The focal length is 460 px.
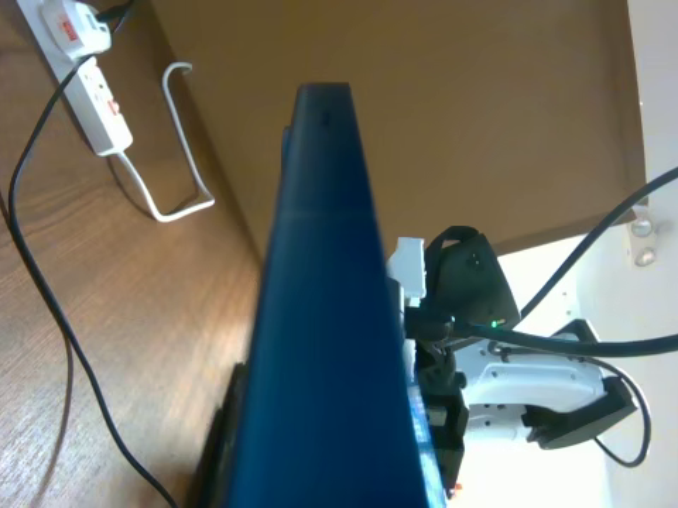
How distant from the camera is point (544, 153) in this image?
36.30 inches

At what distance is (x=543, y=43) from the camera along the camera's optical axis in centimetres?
85.1

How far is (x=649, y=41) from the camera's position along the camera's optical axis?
249.0cm

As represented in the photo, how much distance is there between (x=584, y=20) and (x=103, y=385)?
955mm

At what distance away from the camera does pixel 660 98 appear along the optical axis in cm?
259.7

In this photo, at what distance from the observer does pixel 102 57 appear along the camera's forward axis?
1.920ft

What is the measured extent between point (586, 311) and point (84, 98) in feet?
10.72

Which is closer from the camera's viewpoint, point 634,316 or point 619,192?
point 619,192

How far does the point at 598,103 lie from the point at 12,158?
37.40 inches

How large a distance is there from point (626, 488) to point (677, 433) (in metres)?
0.59

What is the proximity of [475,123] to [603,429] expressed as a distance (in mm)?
630

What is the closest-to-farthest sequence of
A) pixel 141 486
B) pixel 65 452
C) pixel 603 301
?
pixel 65 452 → pixel 141 486 → pixel 603 301

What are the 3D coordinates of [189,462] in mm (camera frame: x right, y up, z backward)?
(-162, -226, -491)

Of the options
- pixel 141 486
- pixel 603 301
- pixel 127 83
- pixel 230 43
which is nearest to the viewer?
pixel 141 486

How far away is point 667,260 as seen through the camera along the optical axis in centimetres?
294.6

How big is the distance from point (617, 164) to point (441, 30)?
44.6cm

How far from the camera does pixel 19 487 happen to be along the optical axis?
0.29 meters

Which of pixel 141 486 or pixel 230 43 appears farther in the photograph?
pixel 230 43

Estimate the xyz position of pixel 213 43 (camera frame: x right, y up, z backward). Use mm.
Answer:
(-237, 400, -860)

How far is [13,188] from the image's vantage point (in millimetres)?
365

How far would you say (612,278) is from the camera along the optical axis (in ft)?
9.84

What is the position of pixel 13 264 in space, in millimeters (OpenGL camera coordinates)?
(-251, -8, -344)
